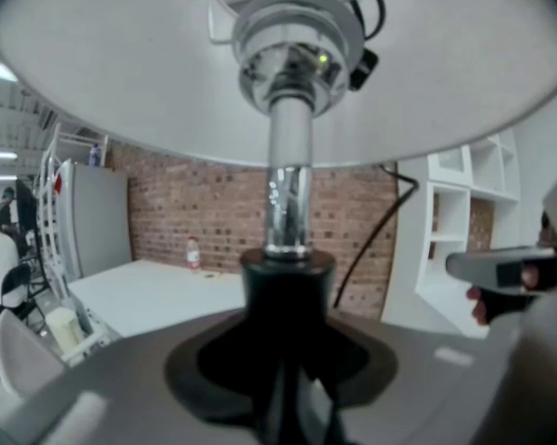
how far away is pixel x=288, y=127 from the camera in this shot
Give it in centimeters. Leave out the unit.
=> 6
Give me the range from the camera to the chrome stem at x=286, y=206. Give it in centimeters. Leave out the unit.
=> 6
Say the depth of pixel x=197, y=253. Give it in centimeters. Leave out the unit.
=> 84
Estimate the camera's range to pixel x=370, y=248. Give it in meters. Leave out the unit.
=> 0.88
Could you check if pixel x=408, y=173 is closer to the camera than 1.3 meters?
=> yes
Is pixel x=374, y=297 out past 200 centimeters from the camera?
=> no
